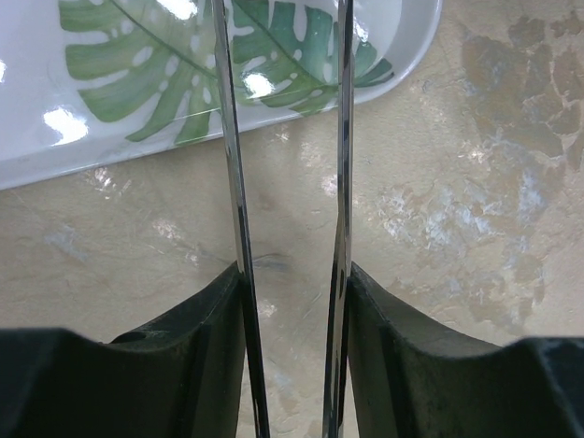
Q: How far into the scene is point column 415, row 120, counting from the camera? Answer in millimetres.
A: 181
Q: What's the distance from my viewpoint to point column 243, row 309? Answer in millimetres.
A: 120
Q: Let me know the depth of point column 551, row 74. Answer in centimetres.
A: 18.6
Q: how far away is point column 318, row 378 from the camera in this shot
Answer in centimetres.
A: 20.5
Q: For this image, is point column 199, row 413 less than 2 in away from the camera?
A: no
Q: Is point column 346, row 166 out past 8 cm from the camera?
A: yes
